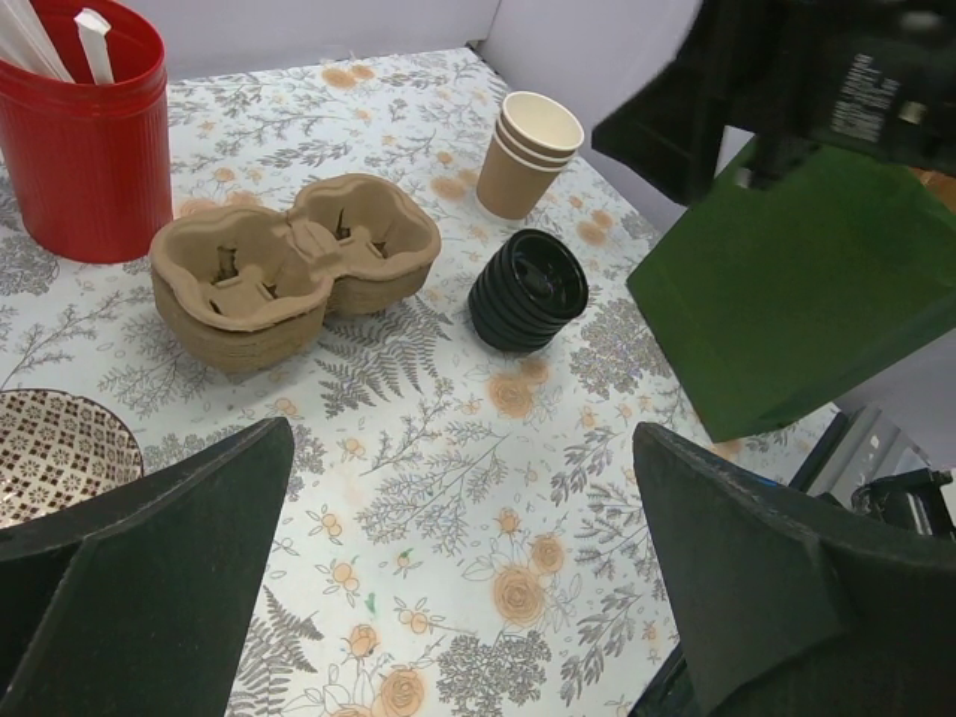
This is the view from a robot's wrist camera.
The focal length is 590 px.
Q1. Under 0.4 m from my fingertips to the patterned bowl located at (67,451)?
A1. yes

Q2. How far forward until the jaws are level with the floral table cover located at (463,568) (m)? A rough figure will do.
A2. 0.07 m.

